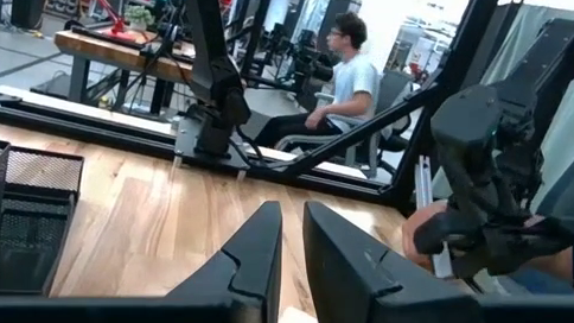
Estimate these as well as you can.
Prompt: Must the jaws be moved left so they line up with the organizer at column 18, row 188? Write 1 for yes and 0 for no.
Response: 1

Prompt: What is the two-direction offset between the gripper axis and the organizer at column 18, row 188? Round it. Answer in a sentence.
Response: Move 0.27 metres left and 0.12 metres down.

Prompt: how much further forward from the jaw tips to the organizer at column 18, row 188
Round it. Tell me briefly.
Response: 0.27 metres from the fingertips.

